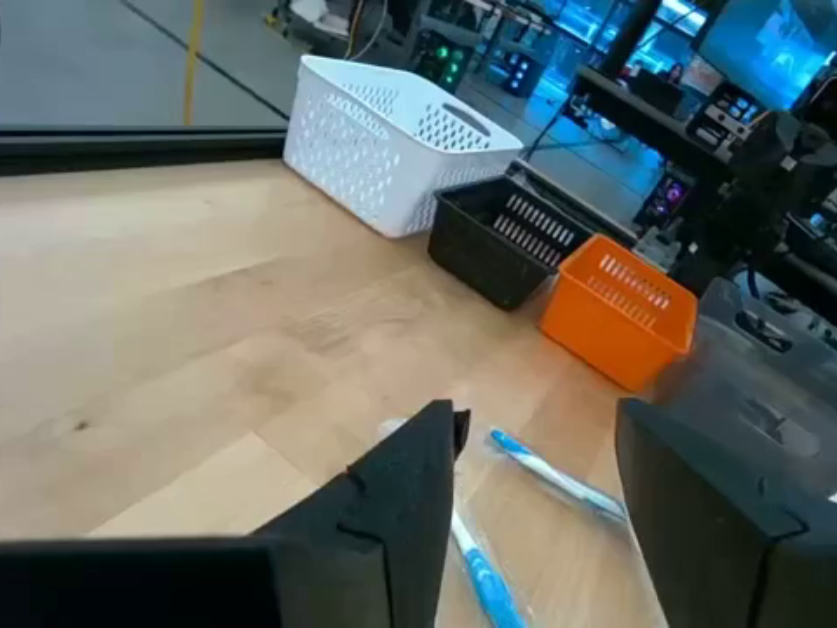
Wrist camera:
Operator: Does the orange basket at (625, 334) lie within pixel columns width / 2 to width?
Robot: yes
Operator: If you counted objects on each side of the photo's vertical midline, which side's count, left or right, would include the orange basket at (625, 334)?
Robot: right
